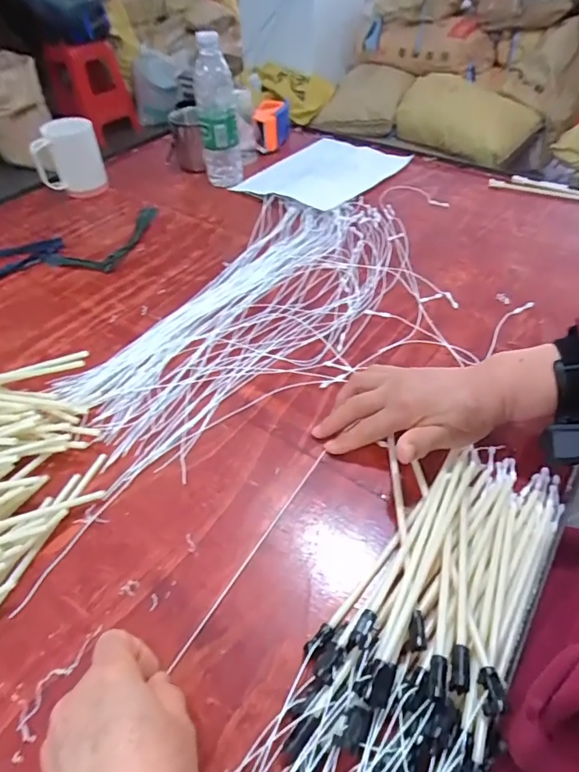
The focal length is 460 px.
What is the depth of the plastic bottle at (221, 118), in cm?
74.9
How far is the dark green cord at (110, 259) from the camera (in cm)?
69.1
